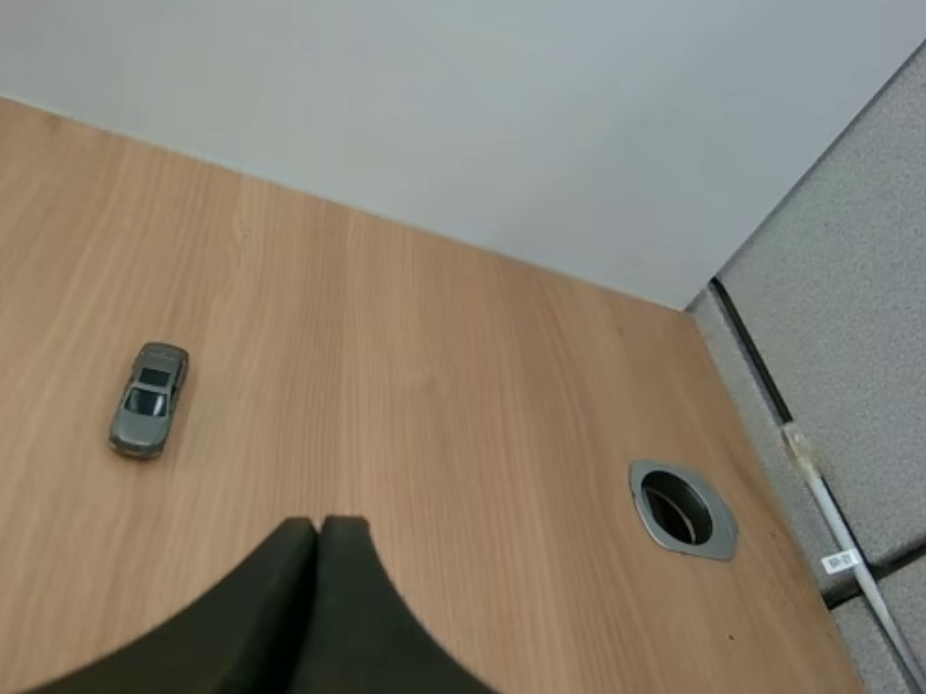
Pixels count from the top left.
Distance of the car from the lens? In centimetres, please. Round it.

36 cm.

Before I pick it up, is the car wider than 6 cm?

Nope.

